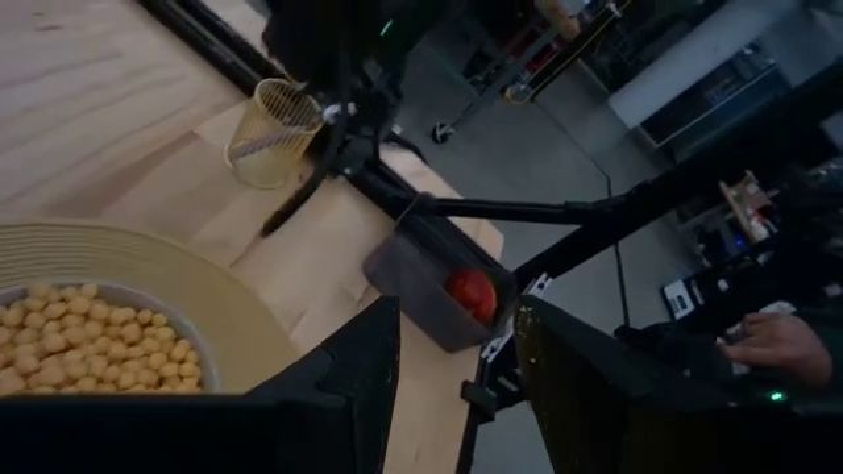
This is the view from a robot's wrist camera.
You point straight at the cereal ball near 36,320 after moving 25.2 centimetres to the left and 8.1 centimetres down.
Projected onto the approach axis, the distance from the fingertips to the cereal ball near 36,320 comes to 13.2 centimetres.
